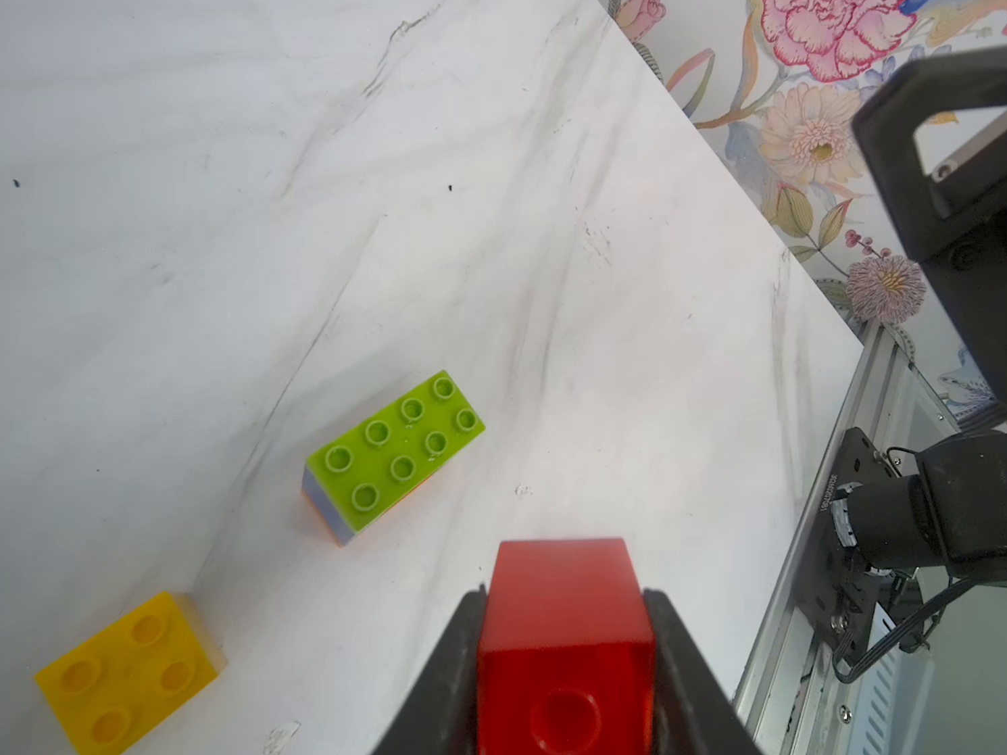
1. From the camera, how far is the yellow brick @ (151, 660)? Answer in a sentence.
The yellow brick @ (151, 660) has a depth from the camera of 13.9 centimeters.
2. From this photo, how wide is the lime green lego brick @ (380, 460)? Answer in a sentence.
The lime green lego brick @ (380, 460) is approximately 3.1 centimeters in width.
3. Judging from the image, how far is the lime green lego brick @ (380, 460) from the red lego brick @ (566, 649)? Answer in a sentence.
From the lime green lego brick @ (380, 460) to the red lego brick @ (566, 649) it is 12.7 centimeters.
